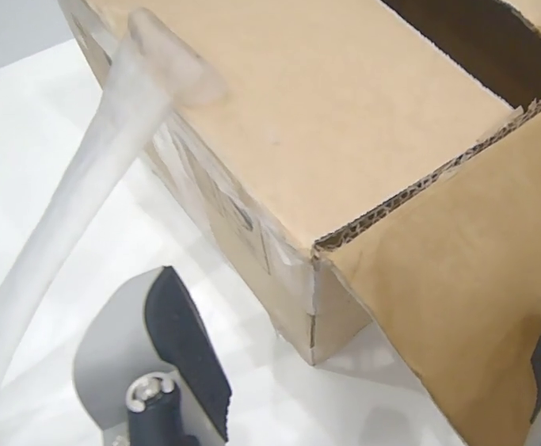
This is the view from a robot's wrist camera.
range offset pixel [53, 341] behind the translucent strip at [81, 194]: 11.2 cm
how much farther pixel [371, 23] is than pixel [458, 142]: 4.1 cm
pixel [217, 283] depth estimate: 28.9 cm
